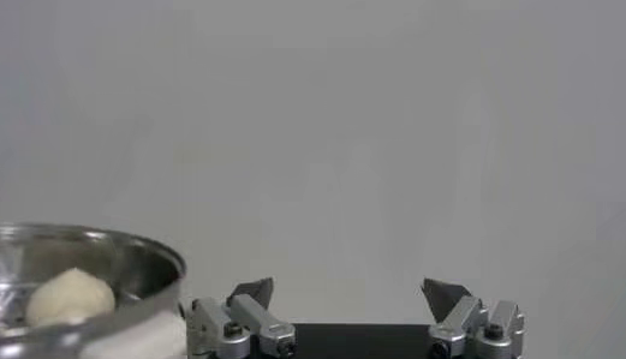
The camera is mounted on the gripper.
camera range gap the spot at (15,21) over the spot at (281,168) (inches) = 9.5
deeper object, the spot at (603,46) vs the spot at (282,264) = spot at (282,264)
sensor-to-spot at (586,264) distance (inches) = 16.7
